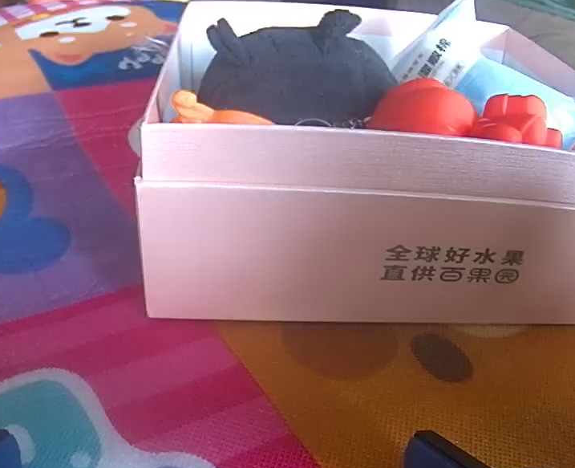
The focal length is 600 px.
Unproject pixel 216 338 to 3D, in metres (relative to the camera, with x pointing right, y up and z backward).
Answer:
(-0.022, -0.033, -0.187)

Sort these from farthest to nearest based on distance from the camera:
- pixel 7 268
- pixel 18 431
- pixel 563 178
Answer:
pixel 7 268
pixel 563 178
pixel 18 431

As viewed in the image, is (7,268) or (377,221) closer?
(377,221)

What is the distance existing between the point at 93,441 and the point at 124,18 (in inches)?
16.29

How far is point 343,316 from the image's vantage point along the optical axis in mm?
195

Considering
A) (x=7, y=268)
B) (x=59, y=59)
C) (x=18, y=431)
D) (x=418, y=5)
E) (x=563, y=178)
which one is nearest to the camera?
(x=18, y=431)

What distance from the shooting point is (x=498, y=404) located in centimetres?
17.2

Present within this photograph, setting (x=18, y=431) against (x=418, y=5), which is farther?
(x=418, y=5)

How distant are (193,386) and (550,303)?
127 millimetres

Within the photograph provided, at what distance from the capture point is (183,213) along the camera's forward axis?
170 millimetres

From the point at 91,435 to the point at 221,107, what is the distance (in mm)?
148

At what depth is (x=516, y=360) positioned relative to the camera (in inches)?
7.45

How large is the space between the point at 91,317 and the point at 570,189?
162 mm

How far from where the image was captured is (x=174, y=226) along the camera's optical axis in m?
0.173

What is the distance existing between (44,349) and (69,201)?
3.74 inches

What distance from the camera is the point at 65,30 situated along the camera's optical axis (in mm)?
437

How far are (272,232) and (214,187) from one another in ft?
0.073

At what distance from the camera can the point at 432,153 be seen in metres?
0.168

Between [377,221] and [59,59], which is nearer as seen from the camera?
[377,221]

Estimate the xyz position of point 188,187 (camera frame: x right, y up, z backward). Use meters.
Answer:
(-0.027, 0.013, -0.166)

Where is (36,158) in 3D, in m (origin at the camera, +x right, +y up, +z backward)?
(-0.126, 0.040, -0.285)

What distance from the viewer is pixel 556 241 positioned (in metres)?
0.185

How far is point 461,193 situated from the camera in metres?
0.175
